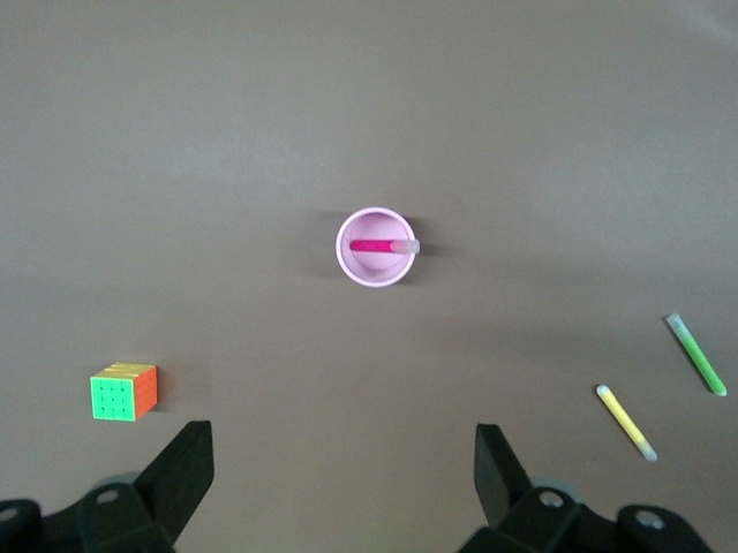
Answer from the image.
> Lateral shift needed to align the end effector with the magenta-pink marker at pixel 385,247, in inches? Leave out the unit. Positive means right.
+1.0
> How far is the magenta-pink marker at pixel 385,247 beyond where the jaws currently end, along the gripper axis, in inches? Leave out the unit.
14.8
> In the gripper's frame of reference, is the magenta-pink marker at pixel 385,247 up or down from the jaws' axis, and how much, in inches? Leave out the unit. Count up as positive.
+2.8
